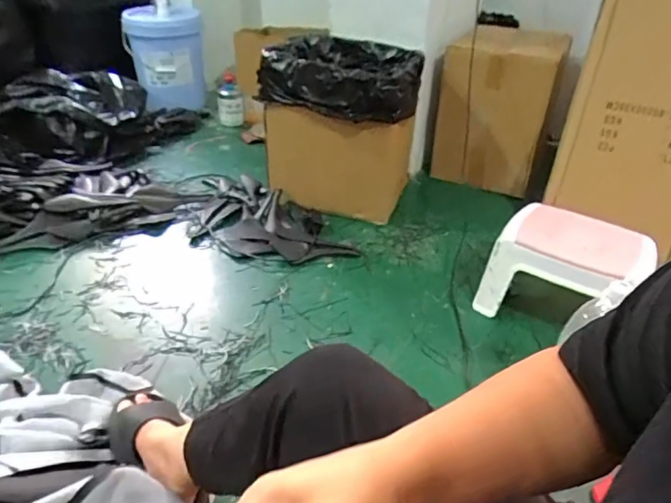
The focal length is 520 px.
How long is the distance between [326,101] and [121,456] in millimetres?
929

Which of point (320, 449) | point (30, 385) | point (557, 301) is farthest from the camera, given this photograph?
point (557, 301)

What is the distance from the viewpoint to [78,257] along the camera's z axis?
1.296 metres

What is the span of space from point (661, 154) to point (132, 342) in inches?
51.52

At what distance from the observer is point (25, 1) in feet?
5.766

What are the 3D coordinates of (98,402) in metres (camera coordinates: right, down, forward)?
(-0.409, 0.260, 0.891)

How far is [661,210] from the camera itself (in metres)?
1.290

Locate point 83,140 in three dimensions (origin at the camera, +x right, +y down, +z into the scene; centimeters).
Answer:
(-82.1, -36.3, 168.5)

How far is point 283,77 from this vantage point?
4.300 ft

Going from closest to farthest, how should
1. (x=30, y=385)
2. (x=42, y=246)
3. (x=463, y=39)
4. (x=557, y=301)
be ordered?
(x=30, y=385) → (x=557, y=301) → (x=42, y=246) → (x=463, y=39)

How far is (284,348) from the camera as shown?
3.555ft

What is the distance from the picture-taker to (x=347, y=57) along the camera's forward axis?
1.524m

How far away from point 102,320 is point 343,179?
75.3 cm

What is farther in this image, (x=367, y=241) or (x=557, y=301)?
(x=367, y=241)

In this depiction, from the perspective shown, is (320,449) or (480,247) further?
(480,247)

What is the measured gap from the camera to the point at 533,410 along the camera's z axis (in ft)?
1.136

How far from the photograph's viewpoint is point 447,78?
1478 millimetres

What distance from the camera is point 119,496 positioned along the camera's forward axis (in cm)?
66.4

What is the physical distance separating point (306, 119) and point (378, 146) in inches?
8.89

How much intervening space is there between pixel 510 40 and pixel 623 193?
53.2 cm

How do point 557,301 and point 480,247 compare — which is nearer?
point 557,301

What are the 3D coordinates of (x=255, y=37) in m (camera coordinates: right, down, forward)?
(-0.300, -0.800, 1.933)

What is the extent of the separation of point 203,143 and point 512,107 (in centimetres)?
109.8
